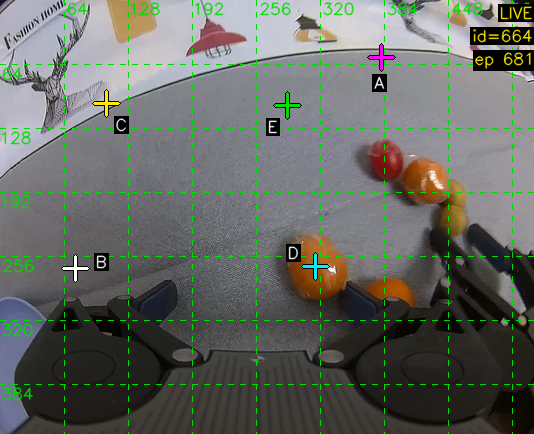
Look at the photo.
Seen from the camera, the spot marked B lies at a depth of 16.1 centimetres.
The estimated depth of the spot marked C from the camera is 23.7 centimetres.
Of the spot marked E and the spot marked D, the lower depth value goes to the spot marked D.
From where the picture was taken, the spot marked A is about 25.2 centimetres away.
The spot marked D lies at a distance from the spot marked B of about 18.5 centimetres.
